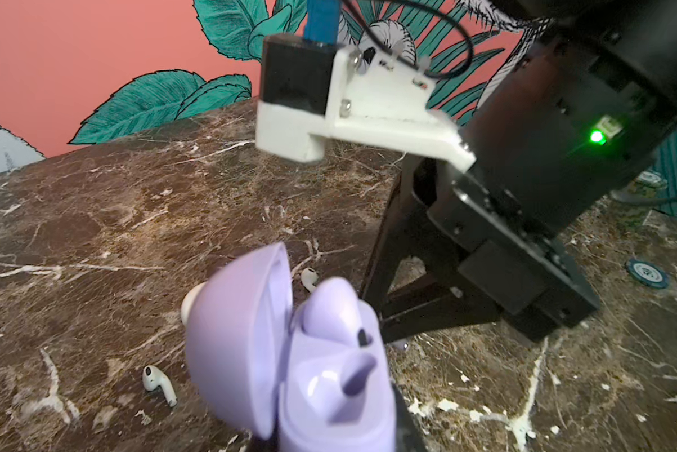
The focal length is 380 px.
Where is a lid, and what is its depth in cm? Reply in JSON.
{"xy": [236, 328], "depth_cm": 6.5}
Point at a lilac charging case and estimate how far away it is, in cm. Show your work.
Position in the image: (273, 377)
Edge pixels: (252, 433), (381, 339)
Size in the image = sqrt((381 - 252)**2 + (433 - 339)**2) = 160 px
Real size ~ 3.1 cm
Distance from the camera = focal length * real size / size in the image = 380 * 3.1 / 160 = 7.4 cm
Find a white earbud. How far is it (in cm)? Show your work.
Position in the image: (153, 379)
Edge pixels: (142, 372), (176, 397)
Size in the image = sqrt((176 - 142)**2 + (397 - 372)**2) = 42 px
Real size ~ 3.2 cm
Distance from the camera = focal length * real size / size in the image = 380 * 3.2 / 42 = 29.0 cm
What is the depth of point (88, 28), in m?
0.532
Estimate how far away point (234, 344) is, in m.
0.063
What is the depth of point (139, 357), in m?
0.296
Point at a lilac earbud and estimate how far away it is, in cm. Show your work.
Position in the image: (330, 309)
Edge pixels: (301, 325), (358, 309)
Size in the image = sqrt((358 - 301)**2 + (325 - 309)**2) = 59 px
Real size ~ 1.3 cm
Distance from the camera = focal length * real size / size in the image = 380 * 1.3 / 59 = 8.4 cm
